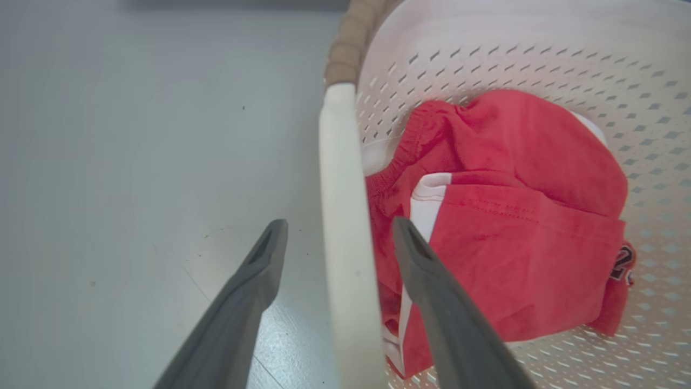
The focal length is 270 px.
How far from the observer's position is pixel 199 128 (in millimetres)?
220
